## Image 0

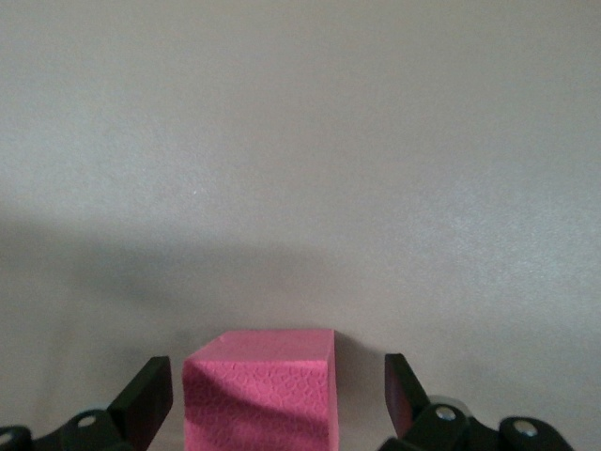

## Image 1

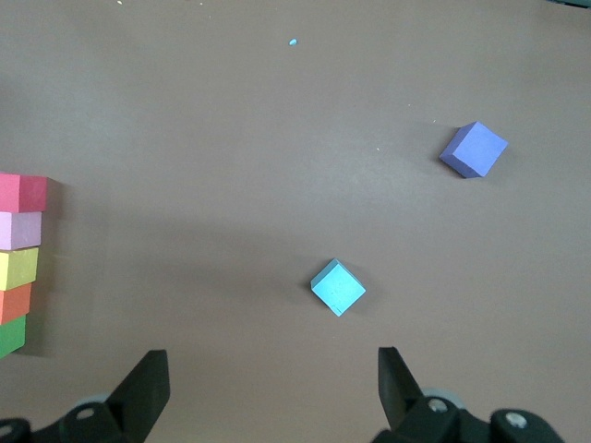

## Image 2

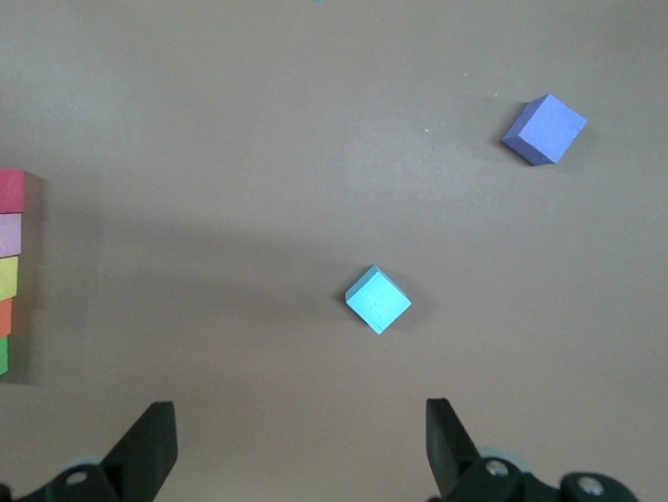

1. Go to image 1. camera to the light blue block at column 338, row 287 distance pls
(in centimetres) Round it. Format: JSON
{"value_cm": 55}
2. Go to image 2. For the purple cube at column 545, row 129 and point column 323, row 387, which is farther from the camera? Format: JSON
{"value": "point column 323, row 387"}
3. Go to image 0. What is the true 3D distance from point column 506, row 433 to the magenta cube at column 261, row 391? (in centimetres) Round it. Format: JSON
{"value_cm": 8}
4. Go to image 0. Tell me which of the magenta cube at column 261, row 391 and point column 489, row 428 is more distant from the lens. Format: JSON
{"value": "magenta cube at column 261, row 391"}
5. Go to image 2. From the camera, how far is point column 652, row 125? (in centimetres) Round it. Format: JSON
{"value_cm": 57}
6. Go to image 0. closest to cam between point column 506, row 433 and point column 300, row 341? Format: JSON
{"value": "point column 506, row 433"}
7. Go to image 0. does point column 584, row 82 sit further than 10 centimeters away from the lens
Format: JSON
{"value": true}
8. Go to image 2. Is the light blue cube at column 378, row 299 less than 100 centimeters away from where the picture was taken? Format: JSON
{"value": true}
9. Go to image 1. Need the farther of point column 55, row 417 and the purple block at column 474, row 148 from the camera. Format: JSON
{"value": "point column 55, row 417"}
